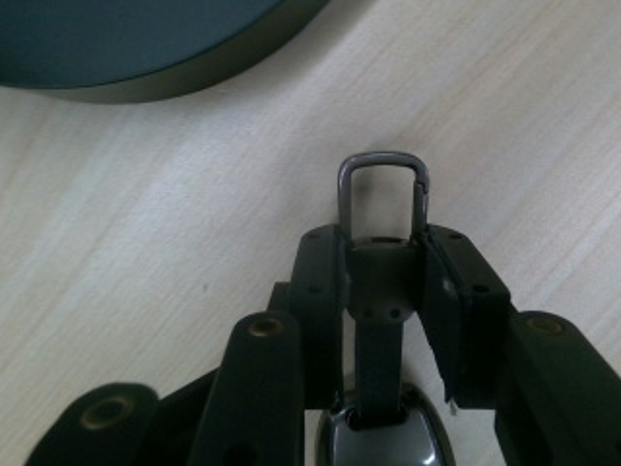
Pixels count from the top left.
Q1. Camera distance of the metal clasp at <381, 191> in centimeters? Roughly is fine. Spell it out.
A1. twelve centimetres

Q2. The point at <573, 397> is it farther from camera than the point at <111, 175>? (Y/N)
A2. N

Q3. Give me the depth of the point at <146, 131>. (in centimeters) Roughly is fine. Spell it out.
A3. eleven centimetres

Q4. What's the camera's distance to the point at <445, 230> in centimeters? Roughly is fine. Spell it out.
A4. nine centimetres

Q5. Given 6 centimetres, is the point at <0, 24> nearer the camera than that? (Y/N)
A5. N

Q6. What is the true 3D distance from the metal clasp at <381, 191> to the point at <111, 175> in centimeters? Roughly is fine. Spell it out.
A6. seven centimetres

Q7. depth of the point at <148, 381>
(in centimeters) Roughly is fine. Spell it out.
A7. thirteen centimetres

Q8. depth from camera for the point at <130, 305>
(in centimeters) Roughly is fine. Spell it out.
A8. twelve centimetres

